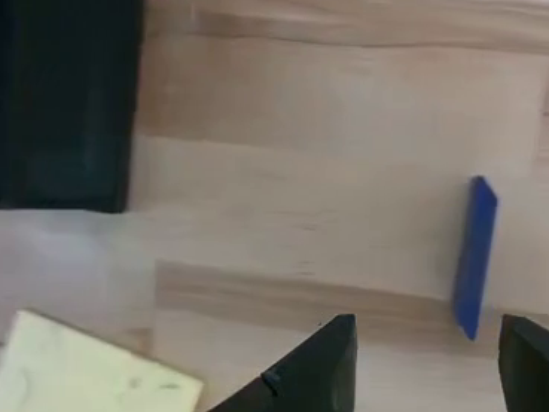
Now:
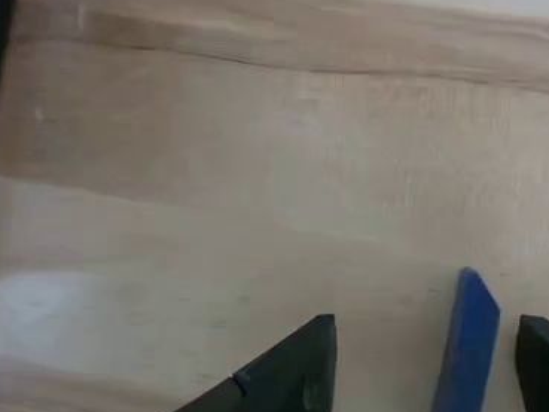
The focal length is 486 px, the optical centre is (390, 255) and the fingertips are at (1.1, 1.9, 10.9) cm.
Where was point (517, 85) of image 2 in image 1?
[506, 48]
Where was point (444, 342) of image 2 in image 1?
[461, 226]
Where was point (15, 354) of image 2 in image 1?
[169, 257]
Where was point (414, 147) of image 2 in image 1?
[437, 96]
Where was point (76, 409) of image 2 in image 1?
[219, 292]
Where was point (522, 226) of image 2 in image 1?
[512, 146]
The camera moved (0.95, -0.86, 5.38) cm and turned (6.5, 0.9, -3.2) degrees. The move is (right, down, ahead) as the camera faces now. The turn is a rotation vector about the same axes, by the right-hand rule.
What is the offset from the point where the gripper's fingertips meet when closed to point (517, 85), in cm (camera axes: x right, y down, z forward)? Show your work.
Same point in image 1: (506, 48)
Lens distortion: small
With the camera's turn undone = (506, 48) rotated by (-6.5, -0.9, 3.2) degrees = (503, 117)
Parallax in y = 117 - 85 = 32 px
Pixels from centre = 117 - 255 = -138 px
Depth = (focal length · move down - pixels from centre · move ahead) / parallax = (486 · (-0.86) - (-138) · 5.38) / 32 = (-417.96 - (-742.44)) / 32 = 324.48 / 32 = 10.1 cm
Right of the camera = (x - centre x) · depth / focal length = (517 - 390) · 10.1 / 486 = 2.6 cm
Down from the camera = (y - centre y) · depth / focal length = (85 - 255) · 10.1 / 486 = -3.5 cm
From the fingertips = (right, down, depth) - fingertips = (2.6, -3.5, 10.1) - (1.1, 1.9, 10.9) = (1.5, -5.4, -0.8) cm
Between the fingers? no
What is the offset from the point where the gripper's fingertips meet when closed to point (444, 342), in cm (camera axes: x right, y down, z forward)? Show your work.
Same point in image 1: (461, 226)
Lens distortion: small
With the camera's turn undone = (461, 226) rotated by (-6.5, -0.9, 3.2) degrees = (453, 285)
Parallax in y = 285 - 342 = -57 px
Pixels from centre = 285 - 255 = 30 px
Depth = (focal length · move down - pixels from centre · move ahead) / parallax = (486 · (-0.86) - 30 · 5.38) / (-57) = (-417.96 - 161.4) / (-57) = -579.36 / (-57) = 10.2 cm
Right of the camera = (x - centre x) · depth / focal length = (444 - 390) · 10.2 / 486 = 1.1 cm
Down from the camera = (y - centre y) · depth / focal length = (342 - 255) · 10.2 / 486 = 1.8 cm
From the fingertips = (right, down, depth) - fingertips = (1.1, 1.8, 10.2) - (1.1, 1.9, 10.9) = (0.0, -0.1, -0.7) cm
Between the fingers? yes
